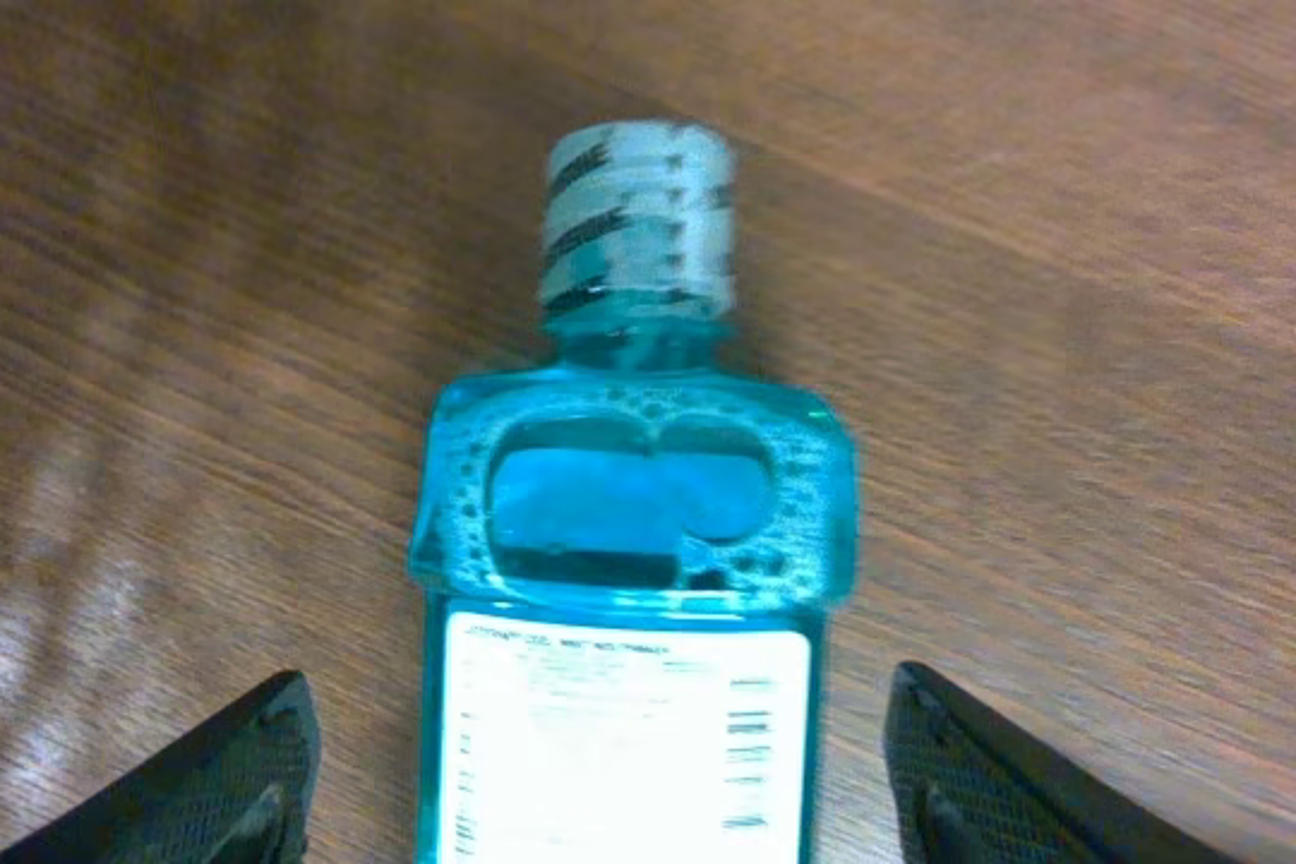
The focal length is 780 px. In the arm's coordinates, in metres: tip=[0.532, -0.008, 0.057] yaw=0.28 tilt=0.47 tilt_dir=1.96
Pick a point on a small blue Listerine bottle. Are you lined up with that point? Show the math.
Small blue Listerine bottle: pixel (634, 553)
Going straight down, the gripper lands at: (606, 663)
Gap right in the image ≈ 0.004 m
Gap up in the image ≈ 0.017 m
Image right, in the arm's axes = (cos(yaw), sin(yaw)) = (cos(0.28), sin(0.28)) = (0.961, 0.276)
Image up, in the arm's axes = (-sin(yaw), cos(yaw)) = (-0.276, 0.961)
Move = gap right * image right + gap up * image up = 0.004 * (0.961, 0.276) + 0.017 * (-0.276, 0.961) = (-0.001, 0.017) m
Goal = tip + move = (0.532, -0.008) + (-0.001, 0.017) = (0.531, 0.009) m
Distance to move = sqrt((-0.001)^2 + 0.017^2) = 0.017 m
Lined up (within 0.02 m)? 0.017 < 0.02, so yes
